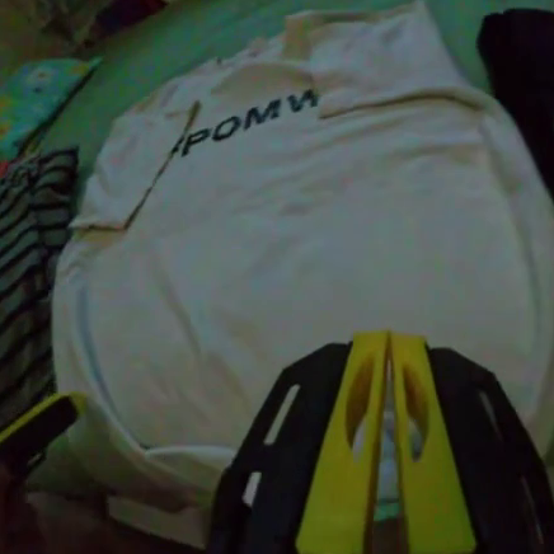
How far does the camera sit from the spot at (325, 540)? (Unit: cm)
Approximately 5.4 cm.
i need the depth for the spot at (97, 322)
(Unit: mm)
It's roughly 387 mm from the lens.
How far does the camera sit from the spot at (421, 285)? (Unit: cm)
Maybe 23.0 cm.
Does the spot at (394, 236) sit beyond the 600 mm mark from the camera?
nope
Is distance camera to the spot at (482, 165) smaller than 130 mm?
nope
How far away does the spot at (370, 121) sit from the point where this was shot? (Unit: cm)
It's about 33.2 cm away.
